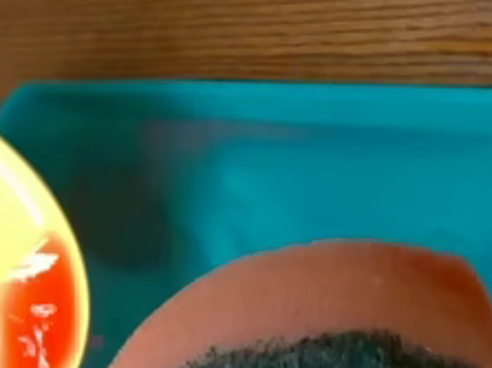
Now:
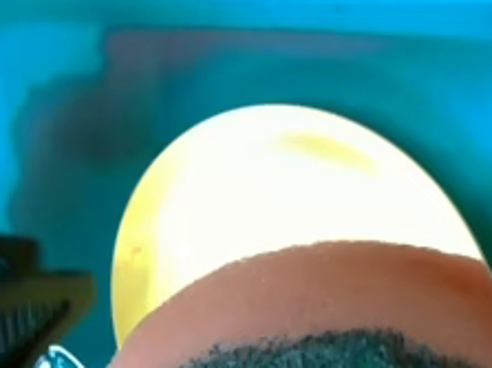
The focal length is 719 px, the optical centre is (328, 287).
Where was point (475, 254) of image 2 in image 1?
hidden
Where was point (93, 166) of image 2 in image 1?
[124, 240]
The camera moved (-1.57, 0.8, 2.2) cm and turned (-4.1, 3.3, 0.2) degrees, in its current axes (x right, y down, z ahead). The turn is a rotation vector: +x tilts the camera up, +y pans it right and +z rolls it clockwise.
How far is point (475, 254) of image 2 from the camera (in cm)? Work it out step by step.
Same point in image 1: hidden, so can't triangulate
Estimated depth ≈ 26.2 cm
